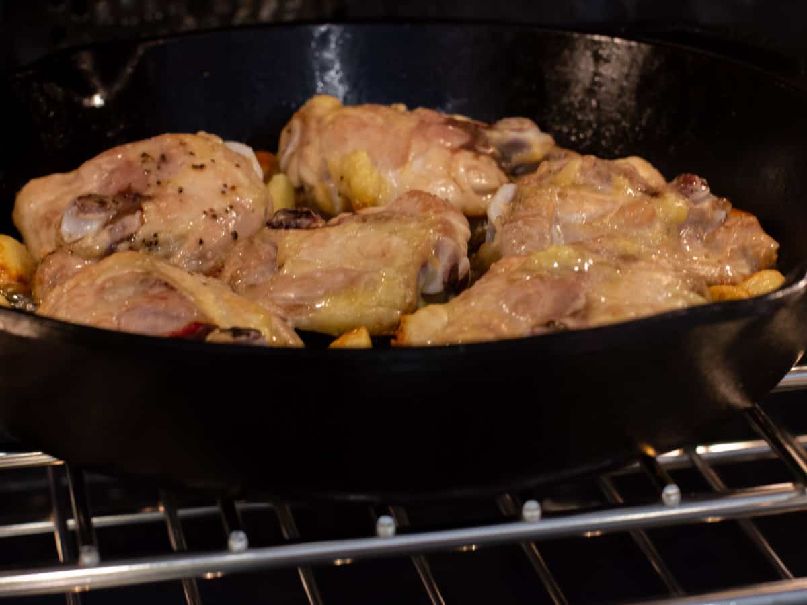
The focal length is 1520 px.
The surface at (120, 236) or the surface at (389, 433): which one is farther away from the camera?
The surface at (120, 236).
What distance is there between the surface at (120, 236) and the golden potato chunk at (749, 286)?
230 millimetres.
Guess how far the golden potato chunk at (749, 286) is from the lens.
548 millimetres.
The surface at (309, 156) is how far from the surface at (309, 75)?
86 millimetres.
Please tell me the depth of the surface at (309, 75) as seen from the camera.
701 millimetres.
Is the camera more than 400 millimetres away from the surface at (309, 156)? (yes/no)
Yes.
